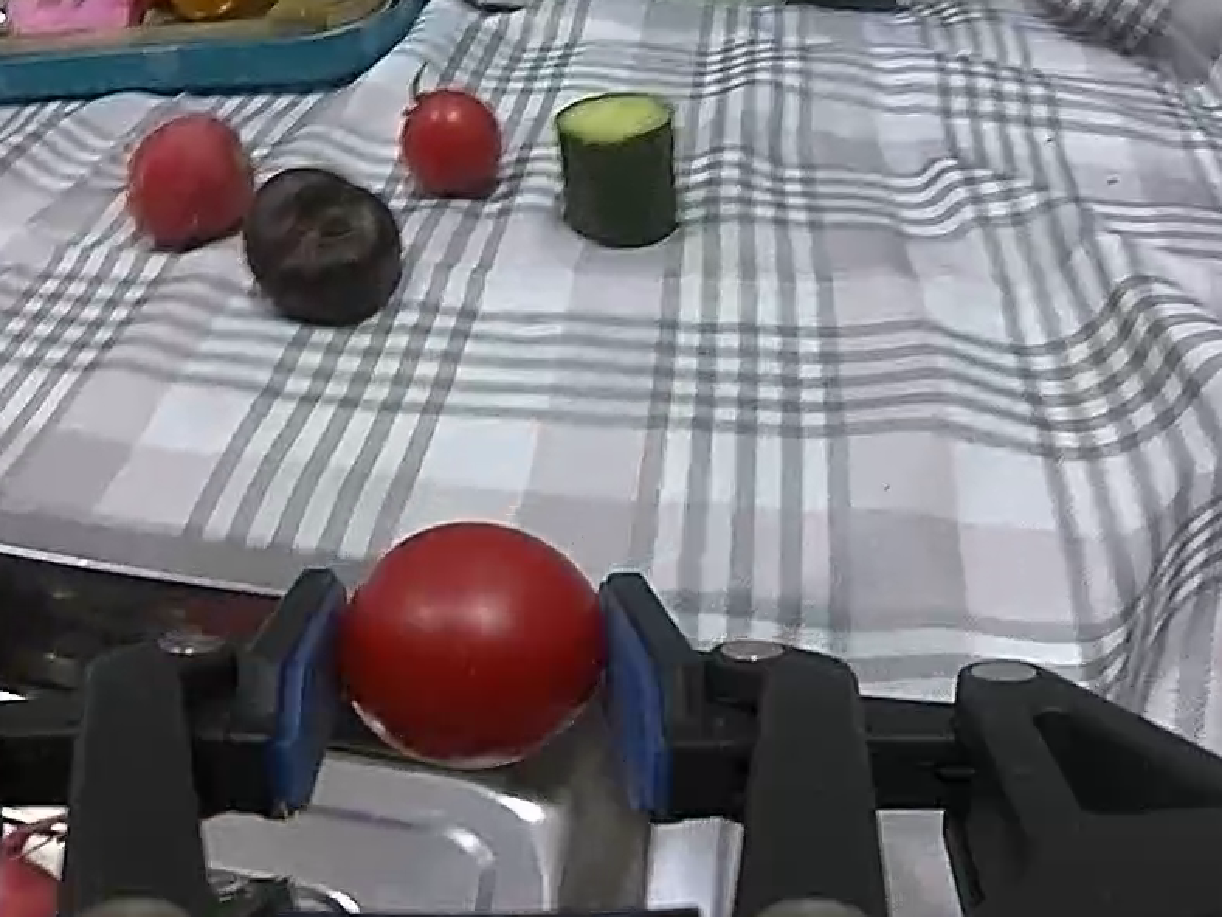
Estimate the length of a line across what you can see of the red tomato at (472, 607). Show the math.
Real span ≈ 2.9 cm
Edge pixels: (472, 522), (472, 765)
Apparent span = 765 − 522 = 243 px
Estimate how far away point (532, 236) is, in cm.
35.6
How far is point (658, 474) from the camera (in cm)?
26.4
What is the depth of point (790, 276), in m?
0.328
